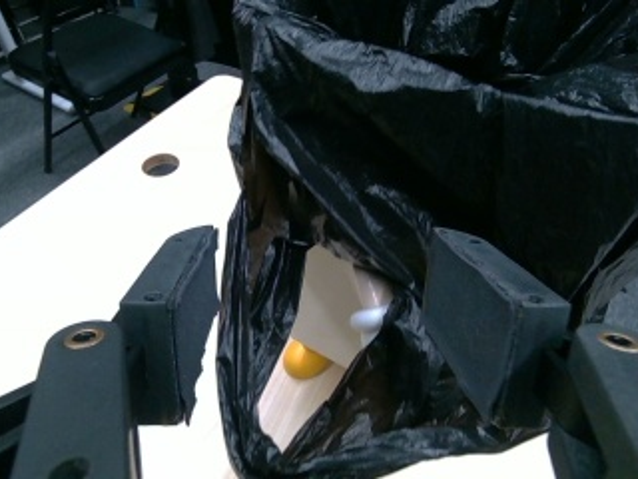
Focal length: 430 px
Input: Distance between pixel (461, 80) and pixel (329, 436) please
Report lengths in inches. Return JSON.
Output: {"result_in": 5.2}
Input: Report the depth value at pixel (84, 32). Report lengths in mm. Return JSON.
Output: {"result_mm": 1271}
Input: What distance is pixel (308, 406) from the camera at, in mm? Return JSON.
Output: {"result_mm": 365}
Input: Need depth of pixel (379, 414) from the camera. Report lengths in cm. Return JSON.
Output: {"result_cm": 16.4}
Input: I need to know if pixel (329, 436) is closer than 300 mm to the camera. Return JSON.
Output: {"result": true}
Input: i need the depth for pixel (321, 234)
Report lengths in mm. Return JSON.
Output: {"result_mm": 179}
